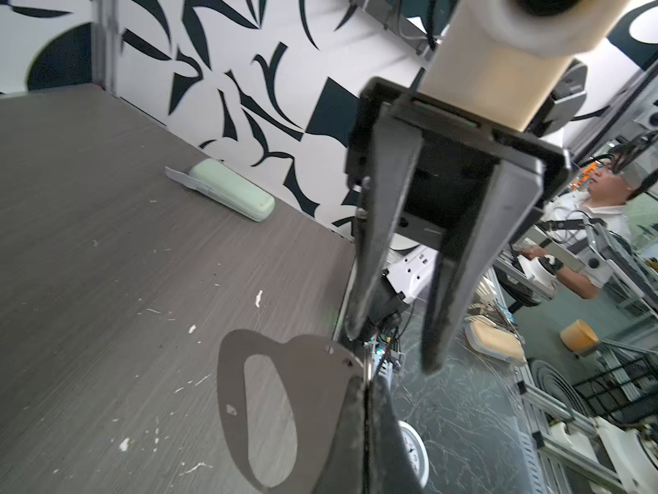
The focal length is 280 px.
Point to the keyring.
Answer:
[230, 385]

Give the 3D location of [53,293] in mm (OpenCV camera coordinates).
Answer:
(-344, 54, 404)

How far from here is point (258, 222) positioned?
64.6 centimetres

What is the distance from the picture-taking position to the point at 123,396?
36.3 cm

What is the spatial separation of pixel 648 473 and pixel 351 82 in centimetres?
106.6

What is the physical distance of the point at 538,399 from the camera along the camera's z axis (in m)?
0.634

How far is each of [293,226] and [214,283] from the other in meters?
0.236

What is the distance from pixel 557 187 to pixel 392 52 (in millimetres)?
556

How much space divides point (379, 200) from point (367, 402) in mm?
61

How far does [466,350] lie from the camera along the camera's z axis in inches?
26.01

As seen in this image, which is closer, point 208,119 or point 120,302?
point 120,302

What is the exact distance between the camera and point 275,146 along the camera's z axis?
2.410 feet

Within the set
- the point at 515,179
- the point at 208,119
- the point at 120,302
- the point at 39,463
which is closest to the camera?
the point at 515,179

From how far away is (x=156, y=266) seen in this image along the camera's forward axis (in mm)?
481

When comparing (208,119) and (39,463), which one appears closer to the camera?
(39,463)

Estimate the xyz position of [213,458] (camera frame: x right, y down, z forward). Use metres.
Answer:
(-0.132, 0.233, 0.357)

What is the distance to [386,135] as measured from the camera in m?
0.106

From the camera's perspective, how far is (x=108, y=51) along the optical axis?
700 mm
